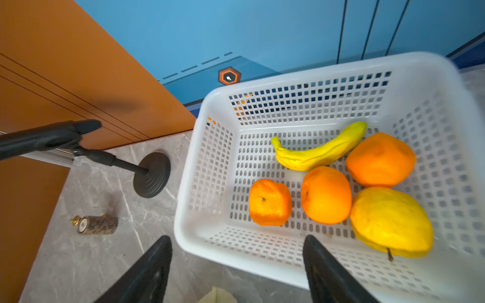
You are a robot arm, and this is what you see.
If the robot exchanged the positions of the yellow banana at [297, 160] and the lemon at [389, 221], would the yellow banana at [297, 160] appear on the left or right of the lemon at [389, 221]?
right
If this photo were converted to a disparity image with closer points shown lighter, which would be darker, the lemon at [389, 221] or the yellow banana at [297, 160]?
the yellow banana
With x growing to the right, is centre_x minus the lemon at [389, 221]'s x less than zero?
yes
